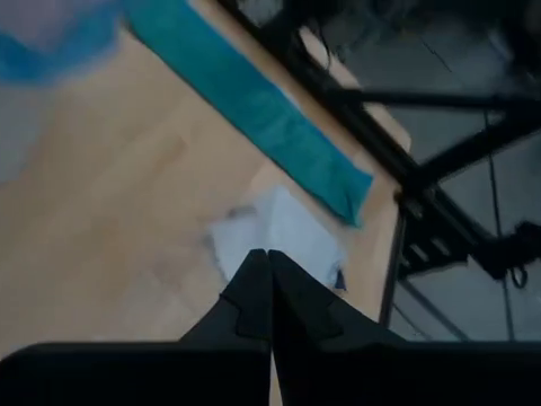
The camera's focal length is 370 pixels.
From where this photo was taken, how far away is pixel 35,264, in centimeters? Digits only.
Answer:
26.8
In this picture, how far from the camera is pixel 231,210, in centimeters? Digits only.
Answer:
41.6
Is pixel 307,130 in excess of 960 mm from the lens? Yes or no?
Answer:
no
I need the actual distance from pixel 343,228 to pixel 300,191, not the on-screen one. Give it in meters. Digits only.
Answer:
0.084
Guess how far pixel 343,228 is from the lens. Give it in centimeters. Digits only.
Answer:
52.9
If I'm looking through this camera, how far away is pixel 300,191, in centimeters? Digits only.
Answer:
50.8
